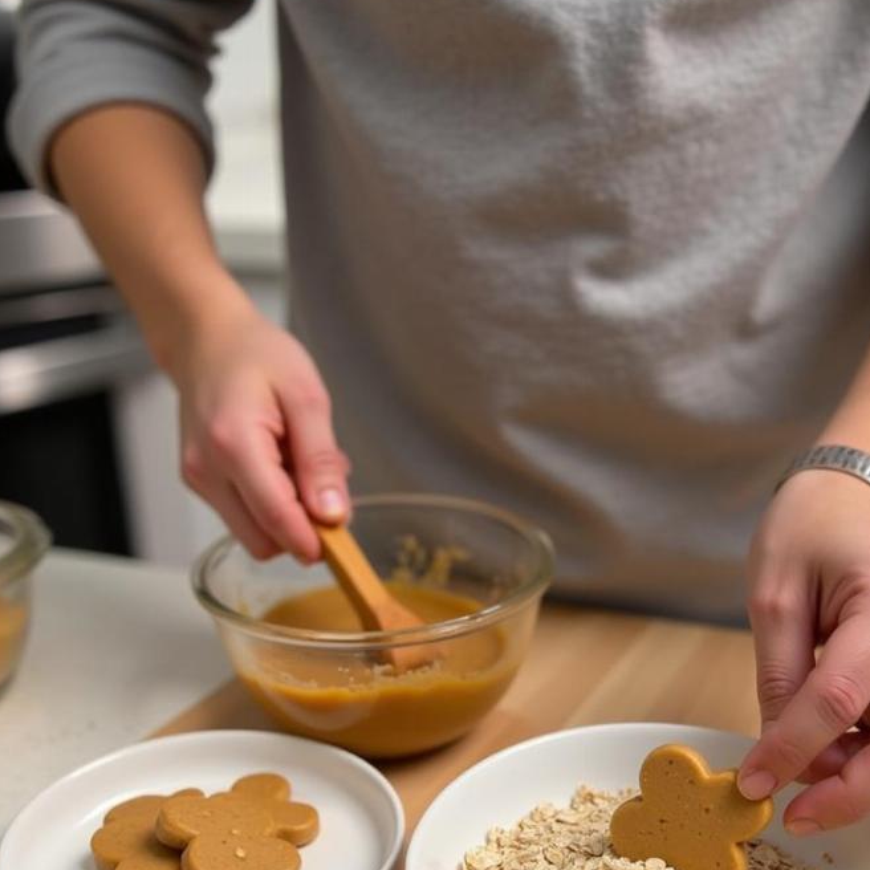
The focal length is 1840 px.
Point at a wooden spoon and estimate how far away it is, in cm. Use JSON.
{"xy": [373, 597], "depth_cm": 83.1}
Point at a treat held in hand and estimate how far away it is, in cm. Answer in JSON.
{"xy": [688, 817], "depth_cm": 68.6}
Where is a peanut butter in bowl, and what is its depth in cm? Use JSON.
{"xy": [374, 670], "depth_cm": 79.3}
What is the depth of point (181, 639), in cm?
94.5
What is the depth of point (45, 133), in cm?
94.6
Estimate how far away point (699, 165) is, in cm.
86.2
